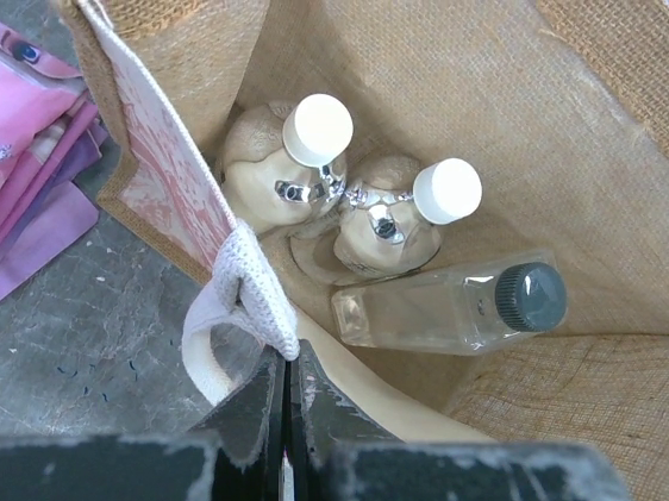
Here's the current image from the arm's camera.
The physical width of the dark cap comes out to 1.4 inches.
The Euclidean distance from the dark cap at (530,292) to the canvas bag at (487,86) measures 4.0 inches.
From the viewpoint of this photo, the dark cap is 9.0 inches away.
